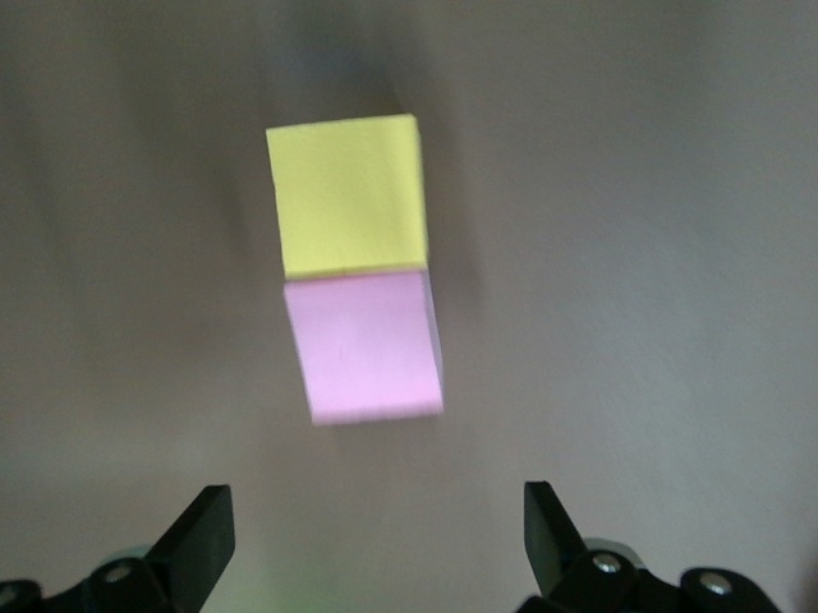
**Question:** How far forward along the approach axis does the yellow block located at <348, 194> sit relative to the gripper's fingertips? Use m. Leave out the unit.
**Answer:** 0.057

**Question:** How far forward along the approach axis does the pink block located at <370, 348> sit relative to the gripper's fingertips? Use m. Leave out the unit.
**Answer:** 0.058

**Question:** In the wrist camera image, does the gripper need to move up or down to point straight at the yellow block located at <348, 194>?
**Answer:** up

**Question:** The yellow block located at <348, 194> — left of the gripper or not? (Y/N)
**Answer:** Y.

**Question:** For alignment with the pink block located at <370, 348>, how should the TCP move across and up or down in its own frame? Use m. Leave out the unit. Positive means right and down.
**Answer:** [-0.007, -0.036]

